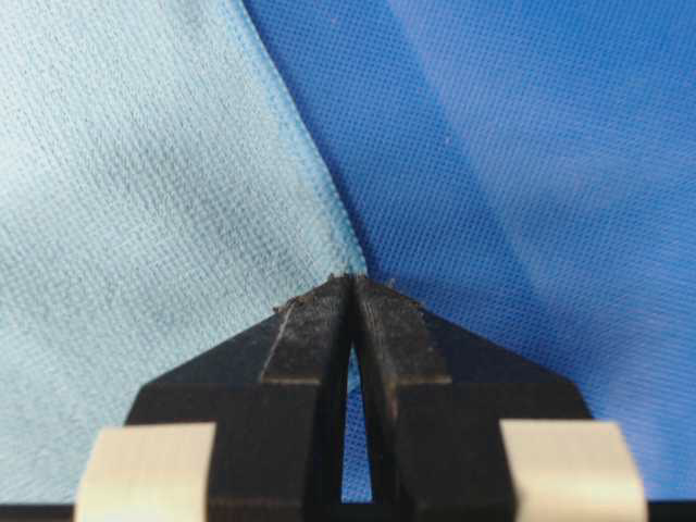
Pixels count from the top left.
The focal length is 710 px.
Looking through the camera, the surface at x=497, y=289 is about 6.0 inches away.
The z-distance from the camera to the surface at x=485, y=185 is 6.0 inches.
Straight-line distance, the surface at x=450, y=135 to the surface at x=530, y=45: 1.0 inches.
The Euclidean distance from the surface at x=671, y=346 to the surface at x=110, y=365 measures 4.9 inches.
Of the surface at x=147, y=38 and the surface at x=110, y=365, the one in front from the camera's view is the surface at x=147, y=38.
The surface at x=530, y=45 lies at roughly 5.9 inches from the camera.
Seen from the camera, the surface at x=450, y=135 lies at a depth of 5.9 inches.
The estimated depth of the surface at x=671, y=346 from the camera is 6.1 inches.
